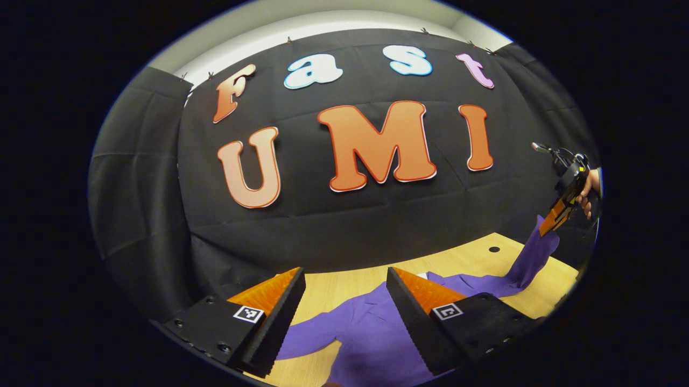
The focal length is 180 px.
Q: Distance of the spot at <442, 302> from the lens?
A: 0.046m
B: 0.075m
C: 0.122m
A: B: 0.075m
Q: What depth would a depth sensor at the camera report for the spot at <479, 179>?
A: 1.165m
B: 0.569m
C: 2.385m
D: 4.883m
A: B: 0.569m
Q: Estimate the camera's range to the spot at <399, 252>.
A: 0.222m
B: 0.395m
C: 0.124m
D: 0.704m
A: D: 0.704m
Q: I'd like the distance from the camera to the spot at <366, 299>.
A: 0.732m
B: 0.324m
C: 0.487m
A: C: 0.487m
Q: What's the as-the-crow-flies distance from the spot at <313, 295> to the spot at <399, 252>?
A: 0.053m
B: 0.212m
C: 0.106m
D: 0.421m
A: D: 0.421m
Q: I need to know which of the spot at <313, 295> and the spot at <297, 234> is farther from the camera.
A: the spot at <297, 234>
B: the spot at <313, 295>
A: A: the spot at <297, 234>
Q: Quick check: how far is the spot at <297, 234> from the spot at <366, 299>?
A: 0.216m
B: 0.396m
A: B: 0.396m
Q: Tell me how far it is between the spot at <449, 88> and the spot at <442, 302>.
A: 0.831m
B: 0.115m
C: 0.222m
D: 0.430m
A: A: 0.831m
